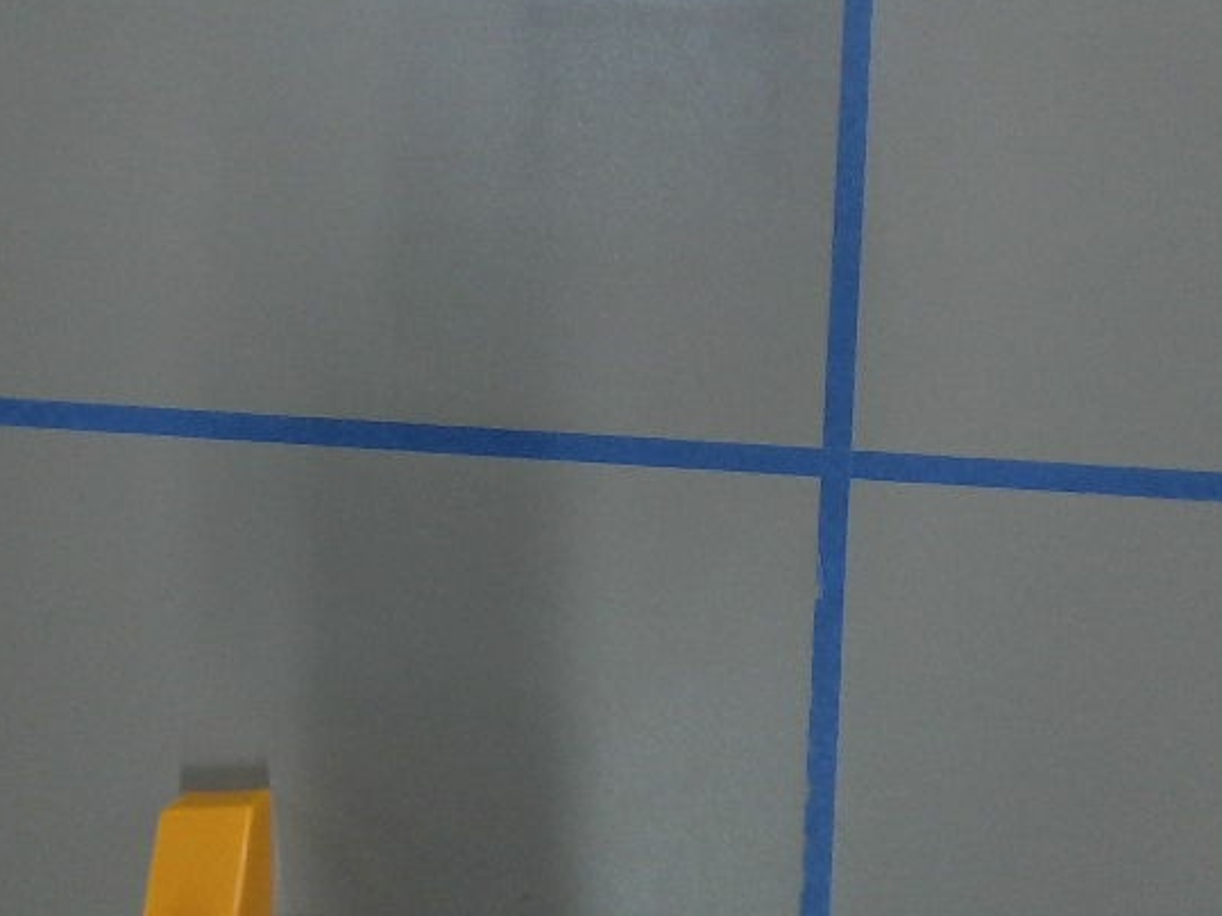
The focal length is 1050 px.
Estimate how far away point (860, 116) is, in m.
0.369
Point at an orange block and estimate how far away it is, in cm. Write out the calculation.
Position in the image: (214, 835)
Edges: (155, 852), (270, 852)
Size in the image = 270 - 155 = 115 px
Actual size ≈ 3.6 cm
Distance = focal length * actual size / size in the image = 1050 * 3.6 / 115 = 32.9 cm
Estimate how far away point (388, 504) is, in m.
0.367
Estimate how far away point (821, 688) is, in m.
0.356
